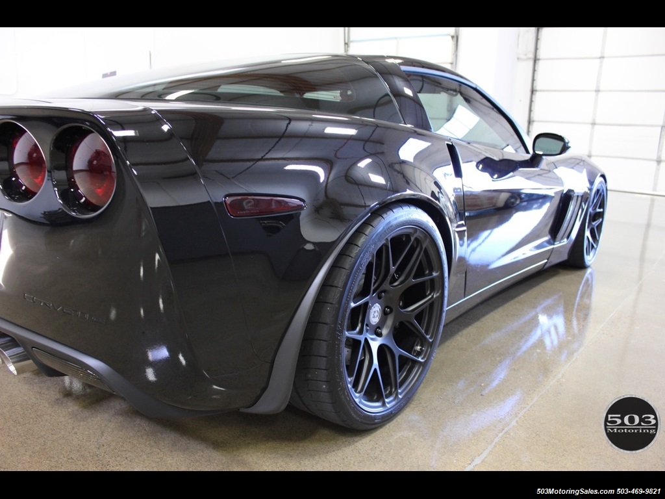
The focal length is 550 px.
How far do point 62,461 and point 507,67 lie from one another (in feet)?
33.1

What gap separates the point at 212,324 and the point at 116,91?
34.2 inches

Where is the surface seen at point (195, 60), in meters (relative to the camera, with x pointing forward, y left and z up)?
(8.39, 2.09, 2.90)

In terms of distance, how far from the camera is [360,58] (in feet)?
6.99

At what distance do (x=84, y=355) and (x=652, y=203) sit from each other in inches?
345

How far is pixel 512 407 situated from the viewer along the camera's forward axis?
6.22 feet

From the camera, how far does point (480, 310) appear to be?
2857 mm

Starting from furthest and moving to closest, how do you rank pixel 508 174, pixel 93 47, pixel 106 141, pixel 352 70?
pixel 93 47 > pixel 508 174 > pixel 352 70 > pixel 106 141

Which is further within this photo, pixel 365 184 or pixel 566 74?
pixel 566 74

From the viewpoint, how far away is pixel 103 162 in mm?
1192

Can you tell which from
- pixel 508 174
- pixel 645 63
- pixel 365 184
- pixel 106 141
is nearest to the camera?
pixel 106 141

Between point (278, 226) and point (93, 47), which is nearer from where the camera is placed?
point (278, 226)

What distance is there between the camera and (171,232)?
118cm

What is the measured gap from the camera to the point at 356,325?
164cm

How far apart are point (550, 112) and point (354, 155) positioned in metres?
10.5

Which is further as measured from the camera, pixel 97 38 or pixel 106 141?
pixel 97 38

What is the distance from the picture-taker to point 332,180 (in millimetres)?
1428

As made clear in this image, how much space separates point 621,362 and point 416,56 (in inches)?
399

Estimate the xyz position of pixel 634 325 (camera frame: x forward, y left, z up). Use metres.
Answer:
(2.72, -1.49, -0.38)

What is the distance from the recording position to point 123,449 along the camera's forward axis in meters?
1.59

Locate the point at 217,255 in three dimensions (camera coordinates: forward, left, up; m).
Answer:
(1.23, 0.26, -0.01)

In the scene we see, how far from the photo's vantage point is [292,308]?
136 cm

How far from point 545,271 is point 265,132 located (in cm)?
284
